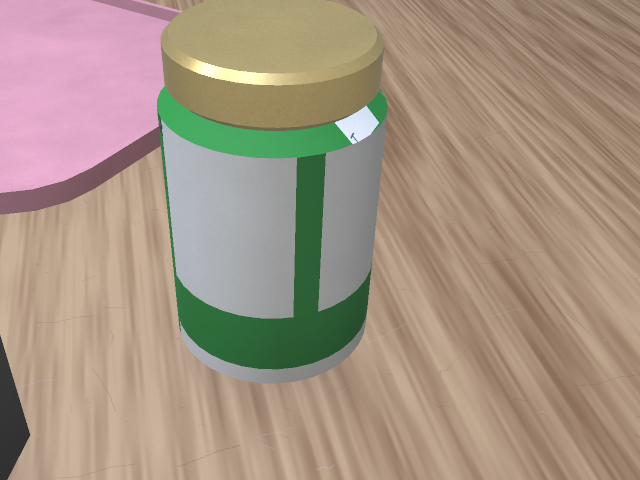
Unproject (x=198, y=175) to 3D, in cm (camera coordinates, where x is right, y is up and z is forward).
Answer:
(-3.1, 1.6, 19.2)

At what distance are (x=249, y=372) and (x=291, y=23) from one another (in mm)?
102

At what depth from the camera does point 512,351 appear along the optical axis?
0.832 ft

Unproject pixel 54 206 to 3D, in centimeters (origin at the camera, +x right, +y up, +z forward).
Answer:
(-10.9, 1.4, 31.1)

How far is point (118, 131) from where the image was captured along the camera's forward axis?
0.356 metres

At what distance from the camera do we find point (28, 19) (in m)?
0.462

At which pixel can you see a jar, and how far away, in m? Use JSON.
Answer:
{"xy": [272, 181], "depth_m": 0.186}

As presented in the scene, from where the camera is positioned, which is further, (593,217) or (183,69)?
(593,217)

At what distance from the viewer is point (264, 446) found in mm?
219

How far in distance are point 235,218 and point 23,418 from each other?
8.5 centimetres

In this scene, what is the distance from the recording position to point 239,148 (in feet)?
0.600

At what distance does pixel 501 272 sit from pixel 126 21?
0.979 ft

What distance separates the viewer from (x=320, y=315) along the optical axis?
21.8 cm

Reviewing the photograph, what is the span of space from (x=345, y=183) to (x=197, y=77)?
0.151 ft

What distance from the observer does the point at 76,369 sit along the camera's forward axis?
9.44 inches

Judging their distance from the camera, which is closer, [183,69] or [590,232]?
[183,69]

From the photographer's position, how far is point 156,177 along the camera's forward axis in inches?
13.04

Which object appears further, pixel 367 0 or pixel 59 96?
pixel 367 0
